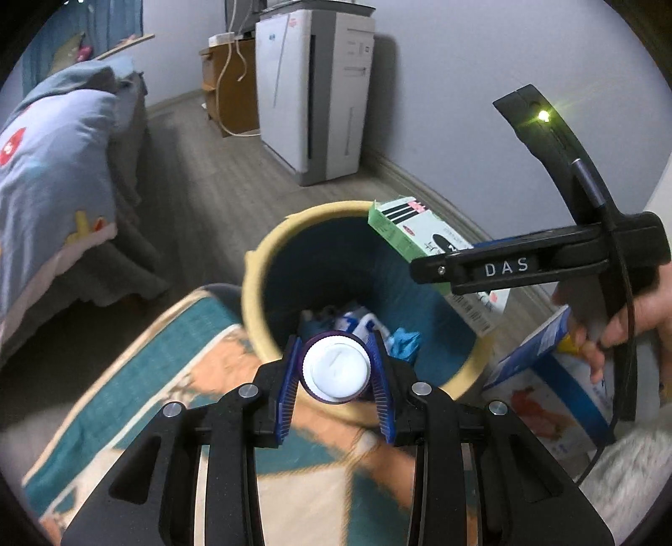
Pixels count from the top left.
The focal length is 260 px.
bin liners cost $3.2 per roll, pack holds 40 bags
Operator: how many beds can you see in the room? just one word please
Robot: one
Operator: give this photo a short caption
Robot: a gripper holding a white-topped item above a bin in a bedroom.
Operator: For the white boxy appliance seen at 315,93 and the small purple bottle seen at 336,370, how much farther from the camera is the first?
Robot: 0.480 metres
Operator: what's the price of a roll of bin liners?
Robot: $3.2 per roll
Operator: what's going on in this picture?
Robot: a black gripper holds something with a round white top over a bin with a yellowish rim, in a room with a bed and a tall white appliance by the wall.
